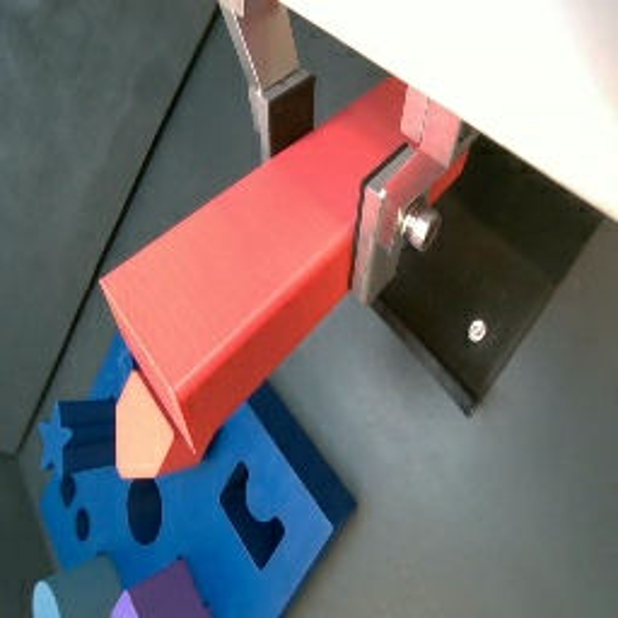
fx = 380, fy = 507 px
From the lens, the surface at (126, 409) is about 10.3 inches away.
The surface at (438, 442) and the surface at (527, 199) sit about 5.2 inches from each other.
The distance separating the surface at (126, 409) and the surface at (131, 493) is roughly 3.9 inches.
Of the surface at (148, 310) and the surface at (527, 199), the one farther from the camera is the surface at (527, 199).
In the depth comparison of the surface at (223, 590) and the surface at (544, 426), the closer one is the surface at (544, 426).
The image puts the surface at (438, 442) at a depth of 10.3 inches.
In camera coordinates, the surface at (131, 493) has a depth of 12.9 inches.
